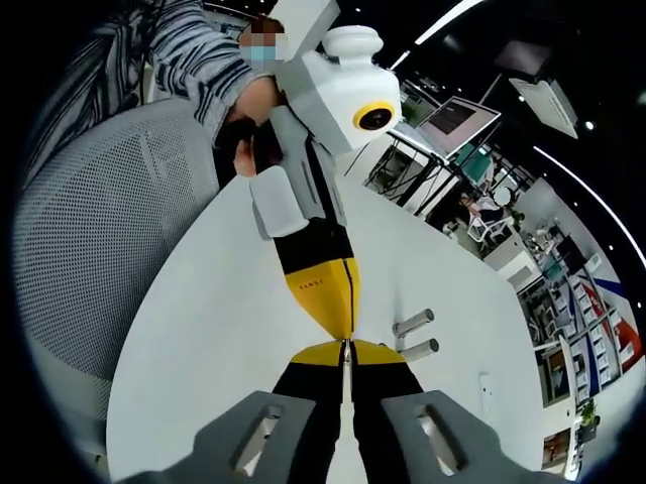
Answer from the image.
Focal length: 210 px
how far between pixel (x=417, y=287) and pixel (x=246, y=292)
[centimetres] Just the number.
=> 30.7
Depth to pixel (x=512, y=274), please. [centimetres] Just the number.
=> 255.8
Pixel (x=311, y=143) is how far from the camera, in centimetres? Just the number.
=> 13.0
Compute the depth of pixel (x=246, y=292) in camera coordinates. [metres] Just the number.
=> 0.229
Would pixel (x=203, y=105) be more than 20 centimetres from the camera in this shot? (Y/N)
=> N.
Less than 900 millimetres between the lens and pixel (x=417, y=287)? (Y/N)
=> Y.
